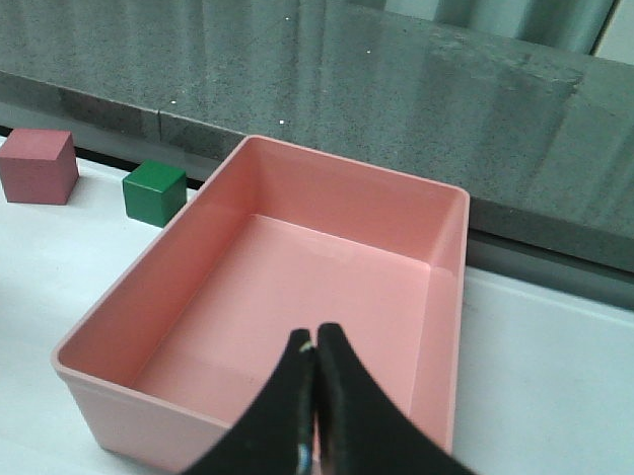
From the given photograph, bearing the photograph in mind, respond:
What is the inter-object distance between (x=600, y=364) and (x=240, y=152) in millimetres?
407

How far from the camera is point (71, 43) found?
662 mm

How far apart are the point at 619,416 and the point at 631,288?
0.16 m

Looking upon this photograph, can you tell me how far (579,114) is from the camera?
734 millimetres

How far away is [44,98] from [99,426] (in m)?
0.42

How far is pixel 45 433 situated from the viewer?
363 mm

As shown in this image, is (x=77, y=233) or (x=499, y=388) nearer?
(x=499, y=388)

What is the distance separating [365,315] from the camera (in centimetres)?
48.6

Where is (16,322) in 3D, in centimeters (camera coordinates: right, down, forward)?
(-25.9, 7.3, 43.3)

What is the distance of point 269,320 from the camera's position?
46.3 centimetres

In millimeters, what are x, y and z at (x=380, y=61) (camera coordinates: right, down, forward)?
(101, -280, 790)

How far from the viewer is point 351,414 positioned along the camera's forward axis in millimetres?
77

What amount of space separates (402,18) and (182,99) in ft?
1.95

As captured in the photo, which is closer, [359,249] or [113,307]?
[113,307]

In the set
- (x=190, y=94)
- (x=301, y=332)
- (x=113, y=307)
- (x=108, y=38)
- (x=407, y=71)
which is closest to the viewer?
(x=301, y=332)

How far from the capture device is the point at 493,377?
1.507 feet

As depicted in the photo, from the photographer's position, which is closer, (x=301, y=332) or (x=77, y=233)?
(x=301, y=332)

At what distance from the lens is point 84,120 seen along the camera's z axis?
1.919 ft

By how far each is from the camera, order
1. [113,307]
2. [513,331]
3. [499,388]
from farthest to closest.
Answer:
[513,331] → [499,388] → [113,307]

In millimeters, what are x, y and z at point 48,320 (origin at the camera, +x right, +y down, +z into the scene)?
(-234, 72, 438)

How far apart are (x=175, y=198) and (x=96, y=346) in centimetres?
24.5

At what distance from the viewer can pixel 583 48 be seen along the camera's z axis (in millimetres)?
1005

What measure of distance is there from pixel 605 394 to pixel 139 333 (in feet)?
1.35
